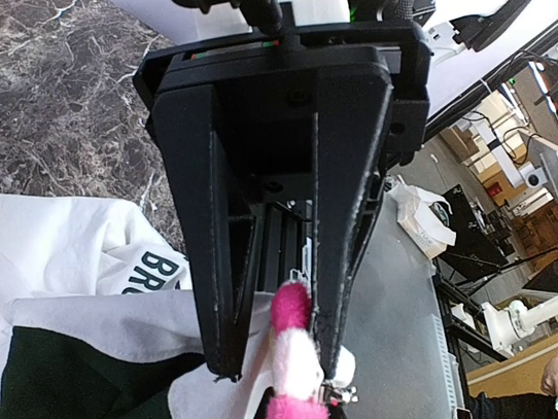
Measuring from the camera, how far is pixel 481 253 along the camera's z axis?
322.7cm

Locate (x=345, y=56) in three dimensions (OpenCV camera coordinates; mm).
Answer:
(18, -43, 92)

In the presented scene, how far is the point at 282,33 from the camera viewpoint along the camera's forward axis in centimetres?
10.5

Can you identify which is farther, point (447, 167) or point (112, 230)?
point (447, 167)

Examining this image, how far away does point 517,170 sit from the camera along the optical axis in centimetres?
62.8

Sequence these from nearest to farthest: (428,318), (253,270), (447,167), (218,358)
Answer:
1. (218,358)
2. (253,270)
3. (428,318)
4. (447,167)

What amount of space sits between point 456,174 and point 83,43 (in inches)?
205.15

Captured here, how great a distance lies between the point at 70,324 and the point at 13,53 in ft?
1.25

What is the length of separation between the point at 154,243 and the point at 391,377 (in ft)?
1.33

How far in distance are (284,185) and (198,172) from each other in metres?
0.06

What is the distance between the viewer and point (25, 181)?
0.27 m

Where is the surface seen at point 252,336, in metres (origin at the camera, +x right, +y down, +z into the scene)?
(-0.009, 0.042, 0.112)

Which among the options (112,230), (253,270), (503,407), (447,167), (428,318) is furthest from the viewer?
(447,167)

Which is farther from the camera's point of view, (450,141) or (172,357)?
(450,141)

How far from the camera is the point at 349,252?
0.268ft

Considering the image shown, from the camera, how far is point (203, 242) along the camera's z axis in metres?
0.09

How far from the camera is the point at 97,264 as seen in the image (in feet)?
0.81

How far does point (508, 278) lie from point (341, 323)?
4650 mm

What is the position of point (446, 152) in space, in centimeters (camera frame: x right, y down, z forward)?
(259.0, -88.7, 502.6)

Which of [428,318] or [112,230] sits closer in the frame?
[112,230]

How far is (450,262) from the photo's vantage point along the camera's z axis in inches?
133.58

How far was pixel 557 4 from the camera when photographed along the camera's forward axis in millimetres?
473

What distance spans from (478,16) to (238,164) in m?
0.37
